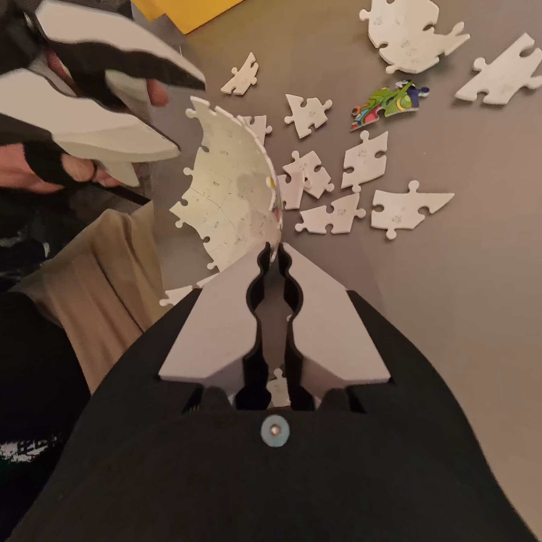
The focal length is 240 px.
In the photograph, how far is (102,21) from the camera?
131mm

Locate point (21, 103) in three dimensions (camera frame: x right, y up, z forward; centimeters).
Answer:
(-12.2, 8.2, 11.6)

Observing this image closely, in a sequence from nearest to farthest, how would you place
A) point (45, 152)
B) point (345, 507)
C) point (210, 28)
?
point (345, 507) < point (45, 152) < point (210, 28)

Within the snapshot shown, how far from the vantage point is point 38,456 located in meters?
0.19

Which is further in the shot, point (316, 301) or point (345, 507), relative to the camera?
point (316, 301)

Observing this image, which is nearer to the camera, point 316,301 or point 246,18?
point 316,301

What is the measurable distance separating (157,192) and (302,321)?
0.748 feet

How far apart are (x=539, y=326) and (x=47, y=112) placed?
25.8 cm

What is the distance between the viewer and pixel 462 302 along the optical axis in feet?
0.41

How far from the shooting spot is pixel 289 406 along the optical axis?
0.15m

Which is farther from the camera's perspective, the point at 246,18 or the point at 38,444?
the point at 246,18

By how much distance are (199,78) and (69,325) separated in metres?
0.29

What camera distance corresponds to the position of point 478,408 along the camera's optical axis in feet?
0.38

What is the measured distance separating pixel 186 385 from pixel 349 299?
0.203 feet

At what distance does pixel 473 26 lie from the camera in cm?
13.9

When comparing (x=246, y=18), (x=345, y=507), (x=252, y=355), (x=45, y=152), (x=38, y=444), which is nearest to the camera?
(x=345, y=507)

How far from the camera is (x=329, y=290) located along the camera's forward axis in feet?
0.31

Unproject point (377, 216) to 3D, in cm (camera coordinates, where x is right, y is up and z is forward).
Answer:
(6.6, 3.4, 14.6)

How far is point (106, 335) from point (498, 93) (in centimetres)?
38.3

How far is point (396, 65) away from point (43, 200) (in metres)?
0.31

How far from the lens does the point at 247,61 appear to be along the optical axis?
0.21 meters

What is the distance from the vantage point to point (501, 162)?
0.409 ft

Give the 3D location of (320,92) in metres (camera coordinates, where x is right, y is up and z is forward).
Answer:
(0.038, 0.135, 0.177)
